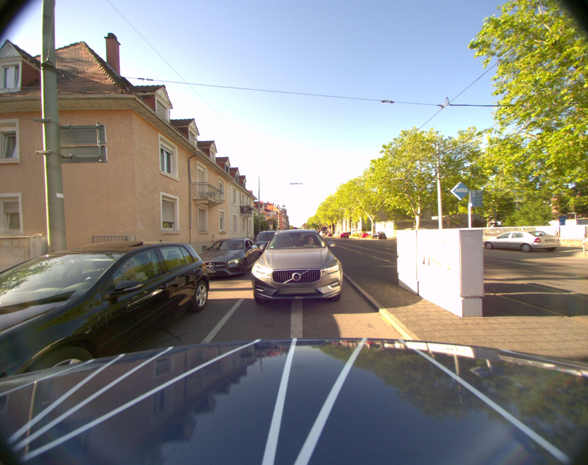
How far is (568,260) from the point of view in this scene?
10.5 meters

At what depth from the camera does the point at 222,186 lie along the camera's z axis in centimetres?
2077

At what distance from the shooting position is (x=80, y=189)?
30.2ft

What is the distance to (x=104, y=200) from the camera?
9.20m

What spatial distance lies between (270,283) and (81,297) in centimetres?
298

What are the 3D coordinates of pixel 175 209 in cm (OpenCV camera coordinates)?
(-722, -153, 1250)

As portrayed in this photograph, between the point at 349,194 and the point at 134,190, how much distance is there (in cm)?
4142

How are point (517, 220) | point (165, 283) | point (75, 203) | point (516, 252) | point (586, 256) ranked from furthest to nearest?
point (517, 220), point (516, 252), point (586, 256), point (75, 203), point (165, 283)

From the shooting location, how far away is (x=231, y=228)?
898 inches

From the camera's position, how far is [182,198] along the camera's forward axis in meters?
13.2

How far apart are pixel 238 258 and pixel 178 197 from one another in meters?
7.95

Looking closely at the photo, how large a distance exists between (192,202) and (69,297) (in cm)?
1235

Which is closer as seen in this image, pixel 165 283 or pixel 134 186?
pixel 165 283

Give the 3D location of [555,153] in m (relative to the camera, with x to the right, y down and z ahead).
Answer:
(14.62, -4.53, 11.60)

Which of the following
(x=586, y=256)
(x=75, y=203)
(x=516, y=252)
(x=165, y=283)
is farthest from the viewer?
(x=516, y=252)

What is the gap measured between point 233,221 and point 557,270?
2330 cm

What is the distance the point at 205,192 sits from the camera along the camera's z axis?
16.7 meters

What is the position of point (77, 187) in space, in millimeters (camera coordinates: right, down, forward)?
(-9678, -2100, 9187)

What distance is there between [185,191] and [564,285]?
55.4 ft

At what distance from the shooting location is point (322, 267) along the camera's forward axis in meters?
4.12

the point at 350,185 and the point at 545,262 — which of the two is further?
the point at 350,185

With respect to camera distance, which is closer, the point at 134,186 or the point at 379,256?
the point at 134,186

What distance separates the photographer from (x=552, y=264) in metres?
8.67
